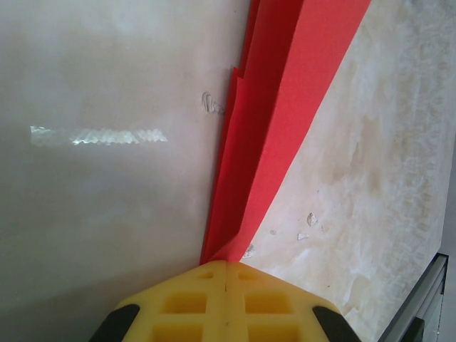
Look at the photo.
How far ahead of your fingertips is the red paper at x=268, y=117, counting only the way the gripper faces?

1.3 centimeters

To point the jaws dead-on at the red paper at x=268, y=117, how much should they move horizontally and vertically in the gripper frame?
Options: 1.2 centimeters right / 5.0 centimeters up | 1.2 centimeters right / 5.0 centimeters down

1.2 centimeters right / 5.0 centimeters up

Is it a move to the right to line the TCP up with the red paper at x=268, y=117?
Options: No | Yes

Yes

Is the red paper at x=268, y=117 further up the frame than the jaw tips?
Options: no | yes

yes

